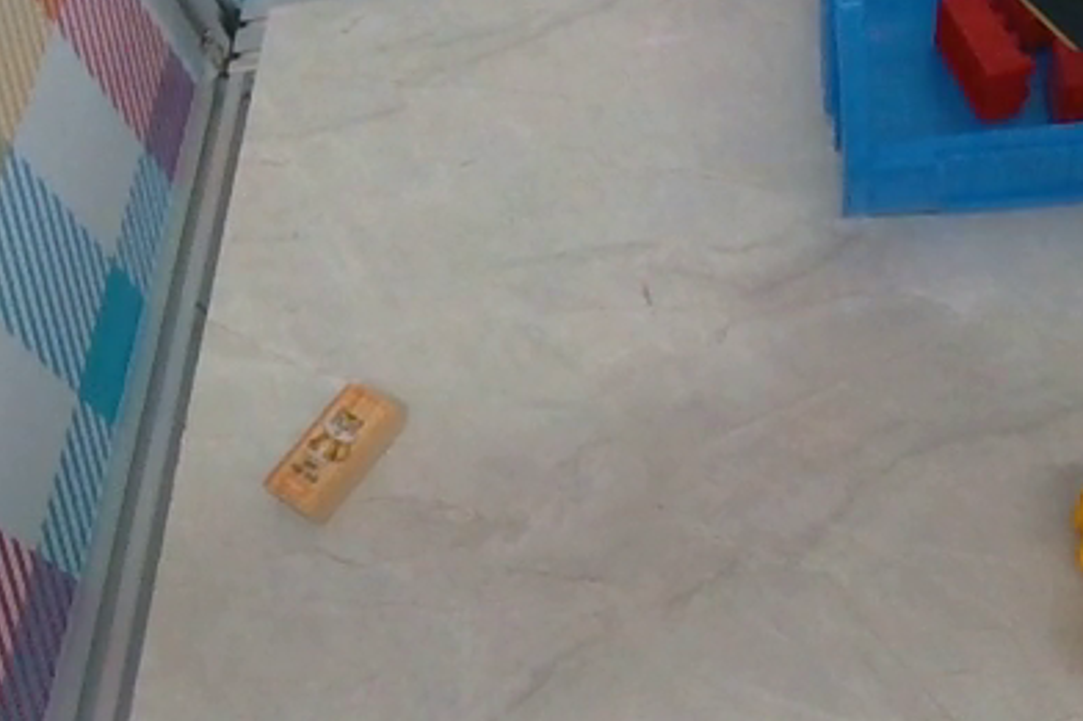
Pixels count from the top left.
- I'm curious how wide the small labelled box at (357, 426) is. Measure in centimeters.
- 3.4 cm
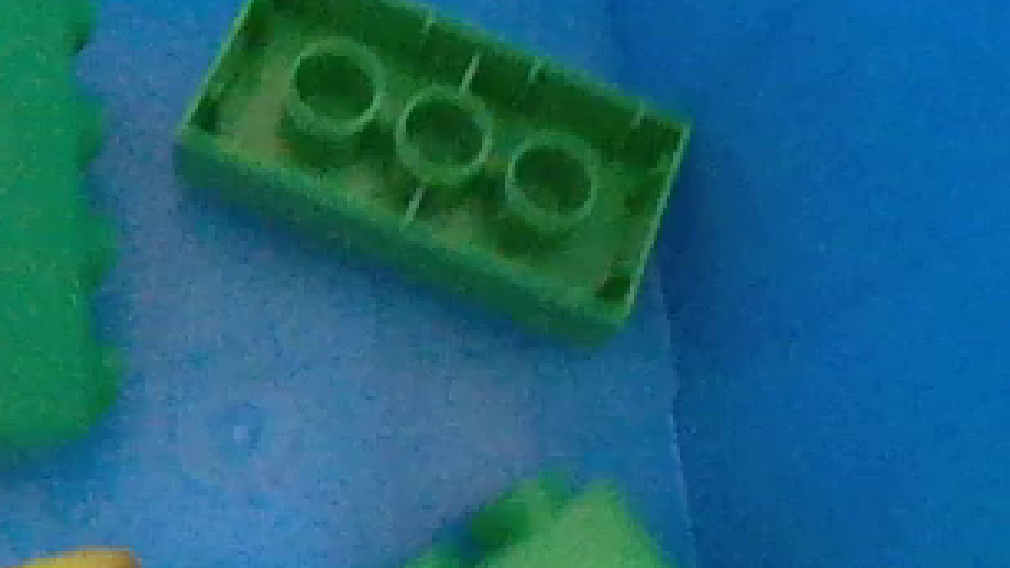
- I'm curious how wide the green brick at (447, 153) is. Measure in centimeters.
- 3.3 cm
